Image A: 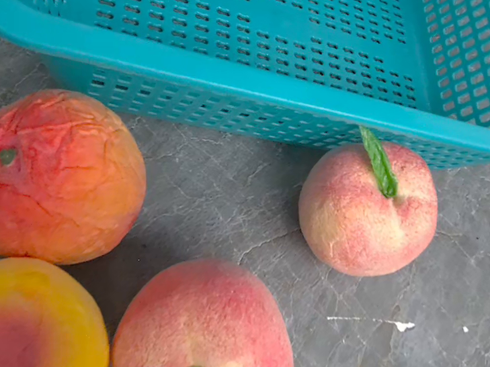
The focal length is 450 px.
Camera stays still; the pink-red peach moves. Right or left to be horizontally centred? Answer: Left
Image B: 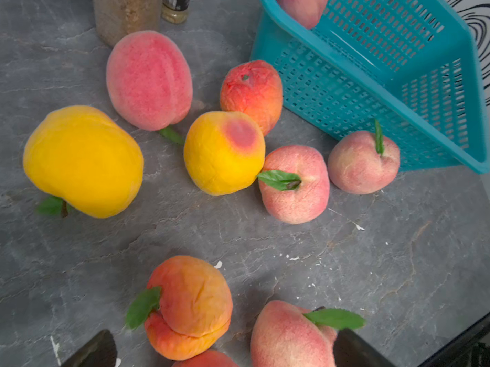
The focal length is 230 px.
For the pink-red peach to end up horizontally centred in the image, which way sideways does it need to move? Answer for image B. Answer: Right
